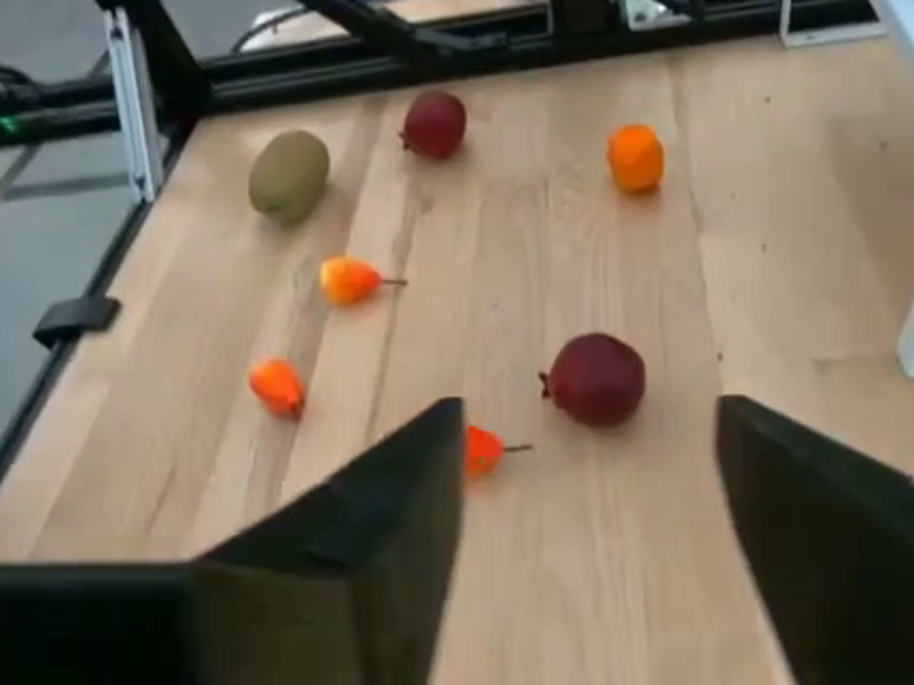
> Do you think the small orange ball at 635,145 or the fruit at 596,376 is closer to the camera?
The fruit.
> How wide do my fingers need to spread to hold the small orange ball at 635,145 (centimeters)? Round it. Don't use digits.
Three centimetres.
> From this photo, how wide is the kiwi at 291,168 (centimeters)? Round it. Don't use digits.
Five centimetres.
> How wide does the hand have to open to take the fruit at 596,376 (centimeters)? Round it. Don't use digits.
Five centimetres.
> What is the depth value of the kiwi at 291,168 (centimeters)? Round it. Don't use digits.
Forty-nine centimetres.
